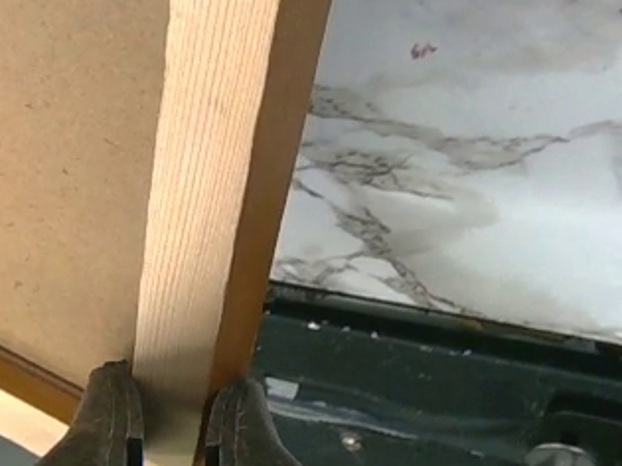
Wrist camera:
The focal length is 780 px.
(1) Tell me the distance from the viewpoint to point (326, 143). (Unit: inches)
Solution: About 10.1 inches
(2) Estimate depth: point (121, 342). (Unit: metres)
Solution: About 0.140 metres
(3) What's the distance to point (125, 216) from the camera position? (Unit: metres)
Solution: About 0.128 metres
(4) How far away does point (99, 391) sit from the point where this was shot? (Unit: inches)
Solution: About 4.8 inches
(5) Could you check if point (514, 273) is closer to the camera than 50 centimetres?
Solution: Yes
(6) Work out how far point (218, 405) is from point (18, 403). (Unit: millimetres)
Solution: About 54 millimetres
